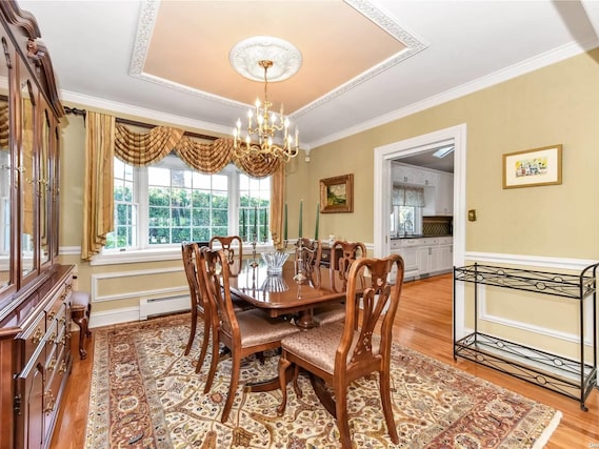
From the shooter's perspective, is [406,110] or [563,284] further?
[406,110]

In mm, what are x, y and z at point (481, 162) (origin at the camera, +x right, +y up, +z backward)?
(1672, 573, -2696)

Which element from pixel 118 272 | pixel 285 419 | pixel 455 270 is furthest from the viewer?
pixel 118 272

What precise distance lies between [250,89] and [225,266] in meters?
2.09

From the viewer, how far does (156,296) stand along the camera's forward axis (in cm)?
335

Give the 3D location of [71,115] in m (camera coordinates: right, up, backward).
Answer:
(-2.38, 1.14, -2.88)

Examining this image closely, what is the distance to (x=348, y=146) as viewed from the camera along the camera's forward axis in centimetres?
408

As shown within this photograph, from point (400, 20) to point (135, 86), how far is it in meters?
2.43

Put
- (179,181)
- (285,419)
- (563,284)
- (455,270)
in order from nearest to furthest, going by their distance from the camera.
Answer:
(285,419) < (563,284) < (455,270) < (179,181)

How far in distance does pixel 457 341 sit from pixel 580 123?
1994 millimetres

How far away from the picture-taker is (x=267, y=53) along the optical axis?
2.17m

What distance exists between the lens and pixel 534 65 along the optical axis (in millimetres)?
2363

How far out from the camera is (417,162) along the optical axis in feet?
19.6

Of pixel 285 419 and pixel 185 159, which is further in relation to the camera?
pixel 185 159

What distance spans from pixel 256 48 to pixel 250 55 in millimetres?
94

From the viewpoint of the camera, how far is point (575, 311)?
221cm

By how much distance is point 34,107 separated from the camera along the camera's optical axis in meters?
1.64

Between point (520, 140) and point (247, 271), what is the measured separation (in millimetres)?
2572

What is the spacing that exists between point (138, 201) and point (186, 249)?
1672 millimetres

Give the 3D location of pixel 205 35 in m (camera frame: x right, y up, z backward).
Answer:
(-0.67, 1.35, -2.00)

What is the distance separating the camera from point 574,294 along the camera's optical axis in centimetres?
219

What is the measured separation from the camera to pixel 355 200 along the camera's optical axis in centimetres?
404

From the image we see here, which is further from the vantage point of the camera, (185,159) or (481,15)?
(185,159)
